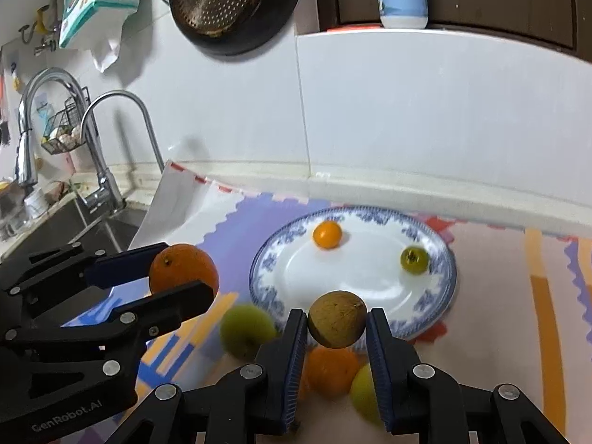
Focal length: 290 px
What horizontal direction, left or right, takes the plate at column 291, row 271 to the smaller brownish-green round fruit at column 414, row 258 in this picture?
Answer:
right
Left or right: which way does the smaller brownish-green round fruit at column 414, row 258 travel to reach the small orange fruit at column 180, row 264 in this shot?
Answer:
left
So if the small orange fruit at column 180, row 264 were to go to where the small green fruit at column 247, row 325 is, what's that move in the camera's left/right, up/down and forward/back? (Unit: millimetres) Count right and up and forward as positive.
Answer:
+12, -54, +75
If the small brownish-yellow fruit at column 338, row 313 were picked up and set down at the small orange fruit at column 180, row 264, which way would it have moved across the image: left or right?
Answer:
left
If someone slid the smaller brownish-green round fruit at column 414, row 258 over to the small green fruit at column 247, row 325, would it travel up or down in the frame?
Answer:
down
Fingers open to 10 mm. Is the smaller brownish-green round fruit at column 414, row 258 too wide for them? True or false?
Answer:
True.
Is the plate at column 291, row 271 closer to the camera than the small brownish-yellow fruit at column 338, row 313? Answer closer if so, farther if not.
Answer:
farther
